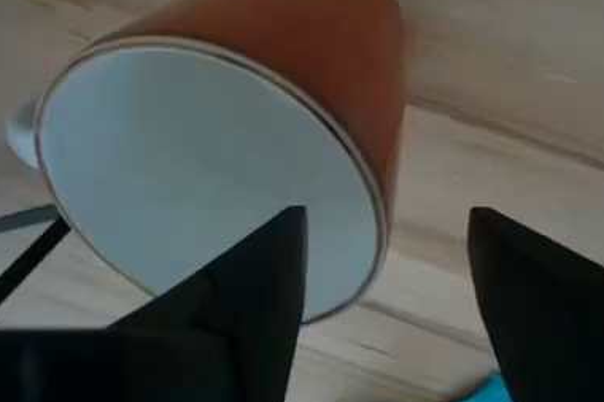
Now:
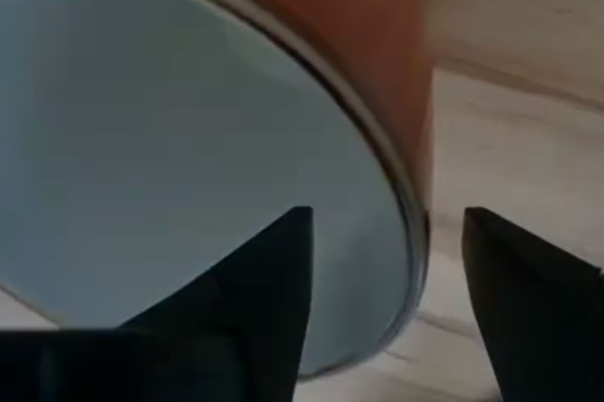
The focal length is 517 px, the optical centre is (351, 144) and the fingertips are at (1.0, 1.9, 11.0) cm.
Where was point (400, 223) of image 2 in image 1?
[374, 224]
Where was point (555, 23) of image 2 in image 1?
[507, 76]
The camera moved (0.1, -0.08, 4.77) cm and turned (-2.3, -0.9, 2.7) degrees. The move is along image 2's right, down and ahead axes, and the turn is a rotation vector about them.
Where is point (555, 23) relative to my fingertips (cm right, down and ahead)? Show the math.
Same point in image 1: (507, 76)
Lens distortion: small
Without the rotation = (507, 76) rotated by (2.3, 0.9, -2.7) degrees = (513, 47)
Parallax in x = 513 − 555 = -42 px
Pixels from centre = 513 − 351 = 162 px
Depth = (focal length × move right − pixels from centre × move ahead) ÷ parallax = (517 × 0.1 − 162 × 4.77) ÷ (-42) = (51.7 − 772.74) ÷ (-42) = -721.04 ÷ (-42) = 17.2 cm
Right of the camera = (x − centre x) × depth ÷ focal length = (555 − 351) × 17.2 ÷ 517 = 6.8 cm
Down from the camera = (y − centre y) × depth ÷ focal length = (23 − 144) × 17.2 ÷ 517 = -4.0 cm
Offset = (right, down, depth) − fingertips = (6.8, -4.0, 17.2) − (1.0, 1.9, 11.0) = (5.8, -5.9, 6.2) cm
Between the fingers? no
